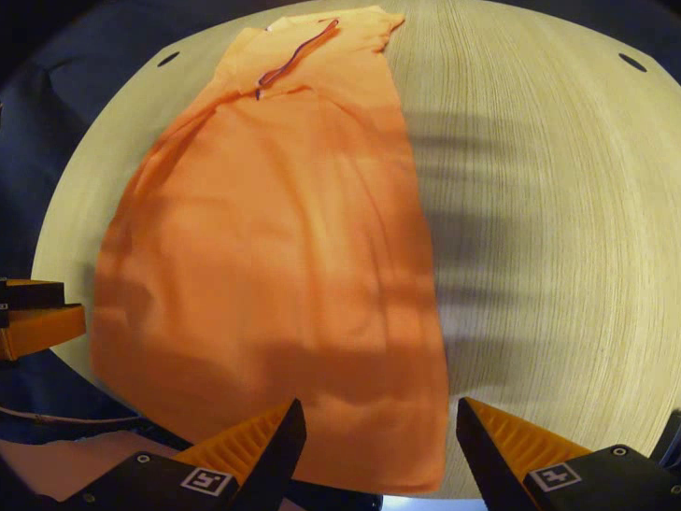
The depth of point <420, 495> is 13 cm.
Measured point to point, point <402, 318> and point <319, 110> are 19 cm apart.
Point <402, 318> and point <278, 425> differ in depth, and the closer of them is point <278, 425>.
From the camera's viewpoint, the farther of point <487, 232> and point <319, 110> is point <319, 110>.
The camera is separated from point <620, 365> by 12 cm.
